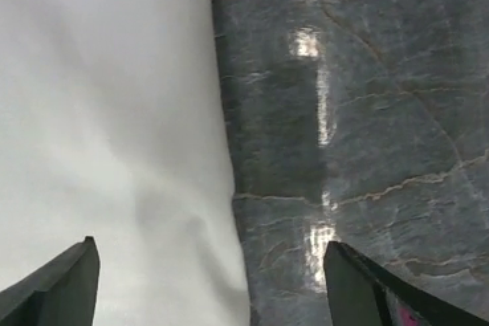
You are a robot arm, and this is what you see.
the white fabric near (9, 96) depth along approach from the fingertips ... 56 mm
